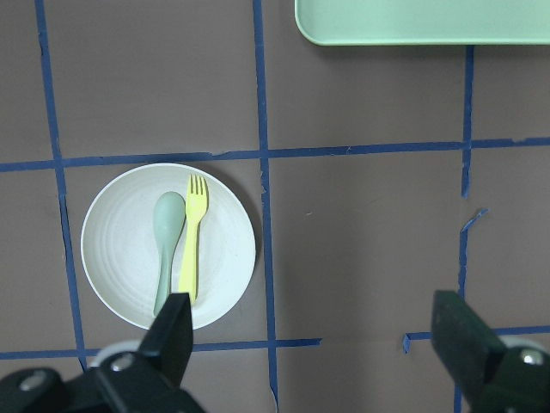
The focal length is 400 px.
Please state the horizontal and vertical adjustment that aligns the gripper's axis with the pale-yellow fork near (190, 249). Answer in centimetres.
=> left 12.6; down 7.7
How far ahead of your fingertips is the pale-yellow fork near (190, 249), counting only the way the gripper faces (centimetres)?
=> 29.9
